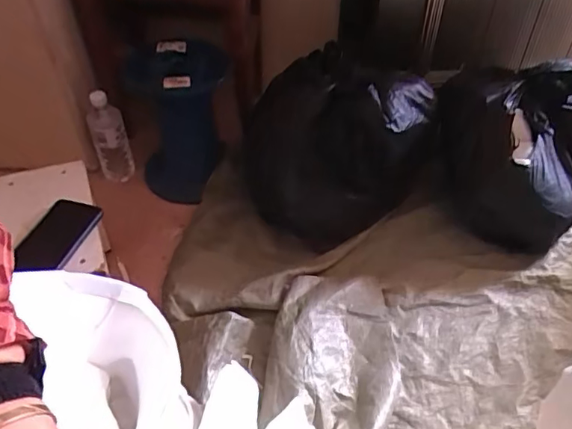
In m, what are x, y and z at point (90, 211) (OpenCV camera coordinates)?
(-0.298, -0.004, 0.812)

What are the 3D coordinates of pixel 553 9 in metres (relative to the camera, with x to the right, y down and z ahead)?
(0.643, -0.493, 1.194)

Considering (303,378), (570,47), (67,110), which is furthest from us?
(570,47)

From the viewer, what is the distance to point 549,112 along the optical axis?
3.251ft

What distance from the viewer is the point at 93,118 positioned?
104.1 centimetres

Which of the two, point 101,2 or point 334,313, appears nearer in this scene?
point 334,313

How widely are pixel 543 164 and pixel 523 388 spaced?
1.403 ft

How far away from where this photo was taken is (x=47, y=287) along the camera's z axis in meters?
0.49

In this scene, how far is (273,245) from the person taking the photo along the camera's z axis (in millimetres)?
1045

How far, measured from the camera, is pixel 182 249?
100.3 cm

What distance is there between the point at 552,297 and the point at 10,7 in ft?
3.61

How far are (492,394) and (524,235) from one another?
13.92 inches

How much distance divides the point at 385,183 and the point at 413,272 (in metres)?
0.18

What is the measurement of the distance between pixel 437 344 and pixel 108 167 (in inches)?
29.78

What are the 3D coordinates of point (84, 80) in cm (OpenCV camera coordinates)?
(-37.6, -25.2, 99.7)

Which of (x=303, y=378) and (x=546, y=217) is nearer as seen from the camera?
(x=303, y=378)

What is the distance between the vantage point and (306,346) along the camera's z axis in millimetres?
845

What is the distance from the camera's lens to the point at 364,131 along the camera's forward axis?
928mm

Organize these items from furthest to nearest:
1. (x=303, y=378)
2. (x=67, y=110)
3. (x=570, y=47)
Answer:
(x=570, y=47) → (x=67, y=110) → (x=303, y=378)

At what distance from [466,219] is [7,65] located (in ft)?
3.00

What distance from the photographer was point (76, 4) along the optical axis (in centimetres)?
97.5

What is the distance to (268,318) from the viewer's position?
3.098ft

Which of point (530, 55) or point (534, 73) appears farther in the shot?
point (530, 55)
